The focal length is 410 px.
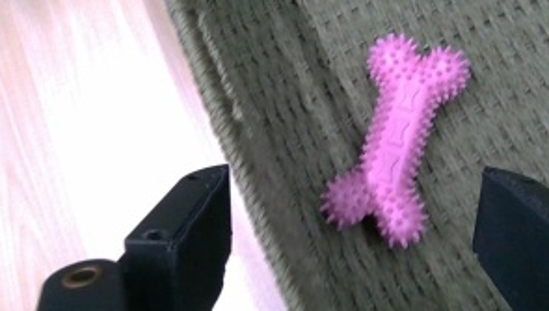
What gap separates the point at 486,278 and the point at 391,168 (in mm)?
84

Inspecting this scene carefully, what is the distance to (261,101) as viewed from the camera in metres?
0.268

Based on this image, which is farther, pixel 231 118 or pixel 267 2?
pixel 267 2

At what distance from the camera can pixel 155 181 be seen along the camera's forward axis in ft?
0.913

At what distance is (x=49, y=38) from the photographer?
323 millimetres

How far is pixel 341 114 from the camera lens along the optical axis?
255 mm

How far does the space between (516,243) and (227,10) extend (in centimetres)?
25.4

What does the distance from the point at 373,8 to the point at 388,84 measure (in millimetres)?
71

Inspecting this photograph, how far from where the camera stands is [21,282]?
284 mm

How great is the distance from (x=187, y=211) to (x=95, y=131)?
0.242 meters

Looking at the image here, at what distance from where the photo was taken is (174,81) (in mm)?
290

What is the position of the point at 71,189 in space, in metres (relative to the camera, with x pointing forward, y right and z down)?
(0.290, -0.138, 0.023)

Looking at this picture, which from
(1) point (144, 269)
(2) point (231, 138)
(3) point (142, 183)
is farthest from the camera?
(3) point (142, 183)

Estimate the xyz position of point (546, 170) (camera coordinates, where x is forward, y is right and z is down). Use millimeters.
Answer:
(221, 159, 9)

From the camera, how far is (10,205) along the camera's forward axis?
0.978 feet

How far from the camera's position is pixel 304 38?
27.2 cm

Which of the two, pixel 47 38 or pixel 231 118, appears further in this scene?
pixel 47 38

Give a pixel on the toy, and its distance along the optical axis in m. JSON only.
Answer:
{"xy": [397, 149], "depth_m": 0.215}
